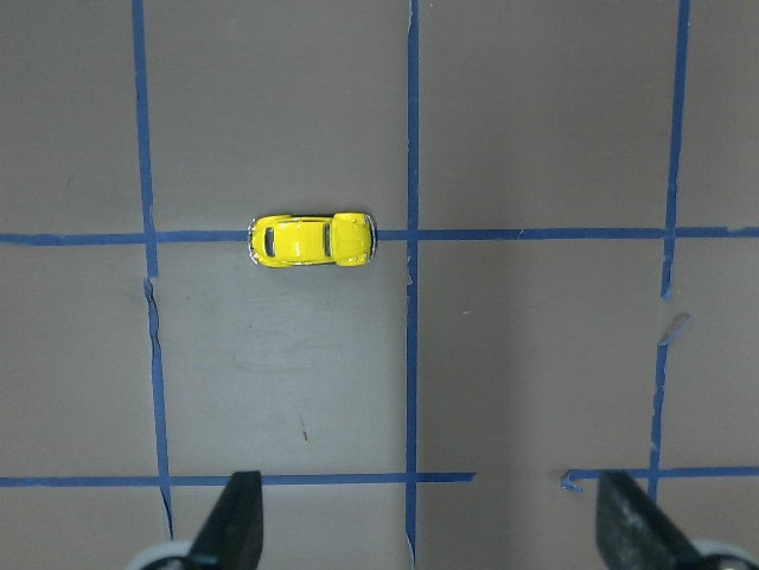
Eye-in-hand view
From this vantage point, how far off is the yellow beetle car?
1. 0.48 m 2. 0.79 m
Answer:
1
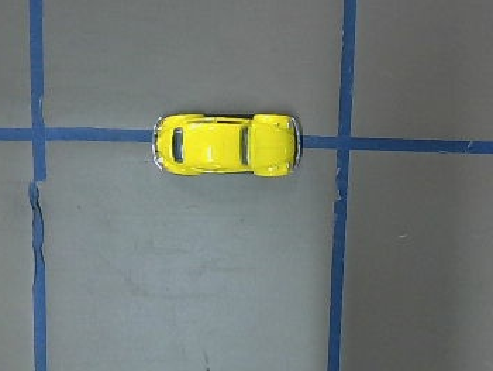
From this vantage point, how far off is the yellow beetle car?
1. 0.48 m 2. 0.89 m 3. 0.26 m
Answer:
1
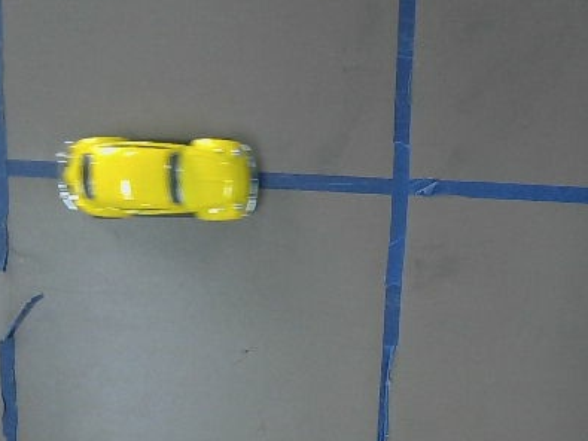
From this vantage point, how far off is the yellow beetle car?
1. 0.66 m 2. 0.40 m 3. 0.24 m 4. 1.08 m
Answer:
2
